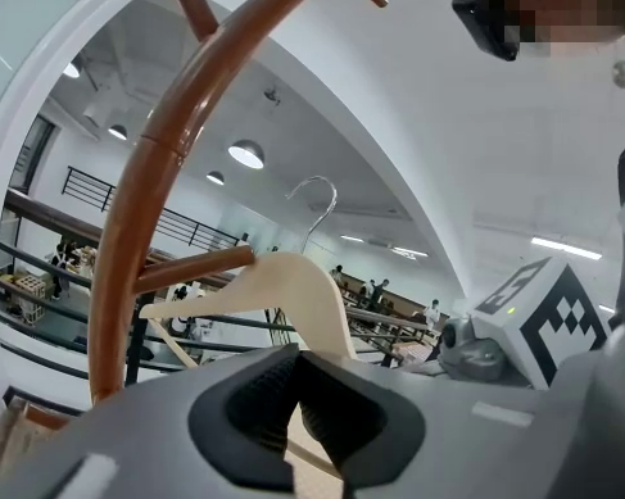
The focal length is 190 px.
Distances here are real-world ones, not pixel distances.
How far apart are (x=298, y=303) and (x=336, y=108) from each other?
52.15 inches

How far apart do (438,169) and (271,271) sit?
9.004ft

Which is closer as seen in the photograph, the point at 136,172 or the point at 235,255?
the point at 136,172

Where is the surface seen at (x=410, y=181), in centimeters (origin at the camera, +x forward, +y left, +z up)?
(162.4, -89.0, 61.9)

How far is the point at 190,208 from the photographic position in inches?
222.33

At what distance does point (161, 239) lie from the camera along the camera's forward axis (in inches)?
203.66

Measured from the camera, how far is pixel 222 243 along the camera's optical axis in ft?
21.611

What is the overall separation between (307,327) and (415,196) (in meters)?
1.941

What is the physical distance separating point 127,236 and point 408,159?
1980mm

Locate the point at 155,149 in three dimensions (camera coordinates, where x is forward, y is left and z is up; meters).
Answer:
(0.087, 0.091, 0.060)

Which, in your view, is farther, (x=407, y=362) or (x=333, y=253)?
(x=333, y=253)

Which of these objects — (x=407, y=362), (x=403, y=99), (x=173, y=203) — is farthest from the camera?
(x=173, y=203)

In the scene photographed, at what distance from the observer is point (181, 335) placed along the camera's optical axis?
477.1 centimetres

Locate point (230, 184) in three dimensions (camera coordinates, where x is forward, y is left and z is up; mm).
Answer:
(6174, 2821, 2288)

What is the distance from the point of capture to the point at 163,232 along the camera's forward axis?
17.097 ft

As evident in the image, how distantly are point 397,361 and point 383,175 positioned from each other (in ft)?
5.922

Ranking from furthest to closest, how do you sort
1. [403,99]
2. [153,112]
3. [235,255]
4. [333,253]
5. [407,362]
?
[333,253], [407,362], [403,99], [235,255], [153,112]

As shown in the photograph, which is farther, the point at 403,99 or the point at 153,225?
the point at 403,99

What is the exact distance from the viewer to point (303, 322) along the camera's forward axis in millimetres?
139

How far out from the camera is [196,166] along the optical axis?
5415mm

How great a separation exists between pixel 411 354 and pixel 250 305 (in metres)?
2.164

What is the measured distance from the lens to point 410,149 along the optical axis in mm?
1602

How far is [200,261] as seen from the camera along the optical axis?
0.454ft
